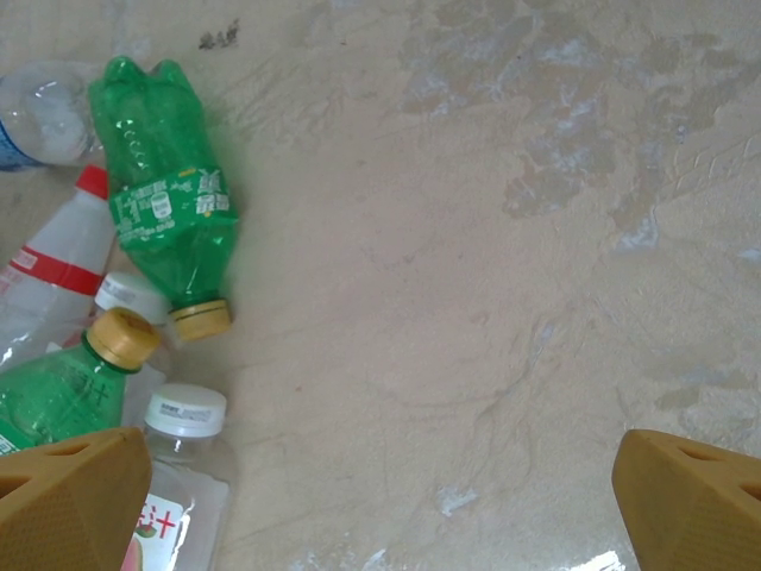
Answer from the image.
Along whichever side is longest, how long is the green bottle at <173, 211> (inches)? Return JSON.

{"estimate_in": 6}

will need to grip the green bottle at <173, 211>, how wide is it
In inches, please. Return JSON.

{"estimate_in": 3}

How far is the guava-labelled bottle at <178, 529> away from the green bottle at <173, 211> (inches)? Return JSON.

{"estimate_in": 6}

